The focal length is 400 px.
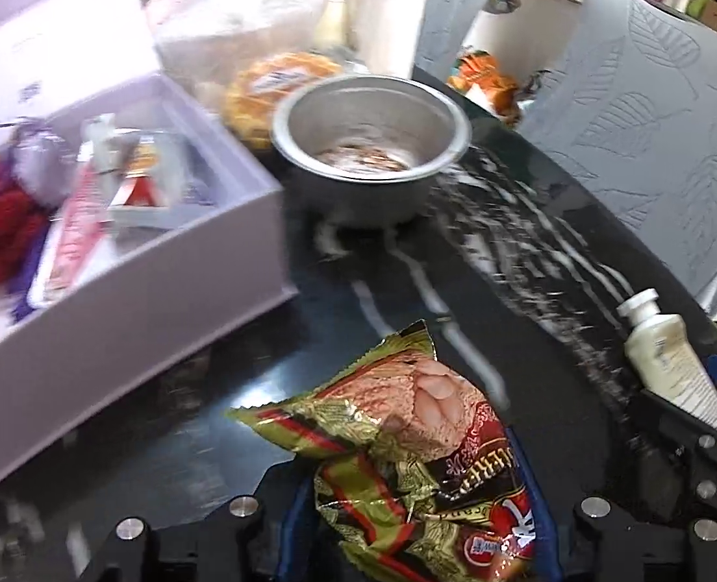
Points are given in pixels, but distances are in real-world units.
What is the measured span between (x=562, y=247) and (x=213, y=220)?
0.637 ft

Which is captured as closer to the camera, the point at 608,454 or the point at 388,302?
the point at 608,454

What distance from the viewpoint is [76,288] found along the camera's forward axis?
0.11 meters

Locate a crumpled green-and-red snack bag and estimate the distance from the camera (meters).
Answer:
(417, 459), 0.082 meters

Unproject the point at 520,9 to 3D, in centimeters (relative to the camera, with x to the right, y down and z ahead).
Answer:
(77.9, -153.0, 160.3)

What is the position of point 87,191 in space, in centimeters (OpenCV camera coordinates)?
(-17.9, -6.8, 21.1)

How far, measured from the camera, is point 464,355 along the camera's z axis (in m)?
0.17

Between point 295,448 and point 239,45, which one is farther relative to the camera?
point 239,45

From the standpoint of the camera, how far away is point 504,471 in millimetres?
79

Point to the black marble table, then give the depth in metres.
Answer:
(482, 290), 0.191 metres

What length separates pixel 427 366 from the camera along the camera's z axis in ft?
0.33

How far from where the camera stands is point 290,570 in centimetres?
6.2

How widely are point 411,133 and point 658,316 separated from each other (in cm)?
17.3

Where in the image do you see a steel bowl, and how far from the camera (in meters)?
(372, 147), 0.244 meters

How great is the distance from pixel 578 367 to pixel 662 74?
0.48 m

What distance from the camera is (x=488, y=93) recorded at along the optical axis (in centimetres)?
167.9

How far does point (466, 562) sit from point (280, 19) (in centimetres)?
33.1

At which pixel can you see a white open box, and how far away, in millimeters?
(93, 251), 191 millimeters

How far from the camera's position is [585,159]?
458mm

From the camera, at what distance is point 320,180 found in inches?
6.78

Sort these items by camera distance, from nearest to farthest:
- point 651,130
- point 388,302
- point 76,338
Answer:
point 76,338 < point 388,302 < point 651,130
